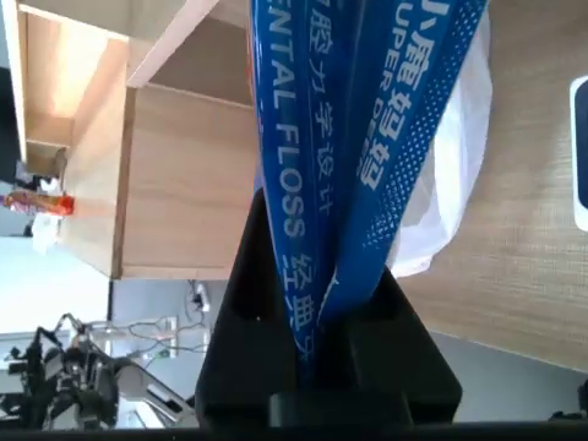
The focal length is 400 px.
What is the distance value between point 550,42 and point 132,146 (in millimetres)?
579

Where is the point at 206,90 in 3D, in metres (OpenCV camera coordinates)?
(-0.162, -0.241, 0.723)

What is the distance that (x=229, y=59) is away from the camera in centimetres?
74.9

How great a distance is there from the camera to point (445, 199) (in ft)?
1.290

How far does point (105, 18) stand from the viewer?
0.625m

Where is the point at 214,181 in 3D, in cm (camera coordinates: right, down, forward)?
(-15.2, -7.4, 75.3)

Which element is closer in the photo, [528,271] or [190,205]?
[528,271]

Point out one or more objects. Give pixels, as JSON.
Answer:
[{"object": "packet", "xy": [361, 121]}]

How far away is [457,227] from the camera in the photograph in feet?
1.356

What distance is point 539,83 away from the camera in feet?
1.254

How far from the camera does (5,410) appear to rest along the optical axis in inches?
45.13

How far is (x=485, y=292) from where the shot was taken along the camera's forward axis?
1.331 ft

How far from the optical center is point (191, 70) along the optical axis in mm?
706

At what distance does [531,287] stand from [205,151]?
0.560 m

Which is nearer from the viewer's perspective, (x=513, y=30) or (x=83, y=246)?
(x=513, y=30)

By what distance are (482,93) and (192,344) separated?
103.71 inches

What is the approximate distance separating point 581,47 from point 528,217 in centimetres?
15.0
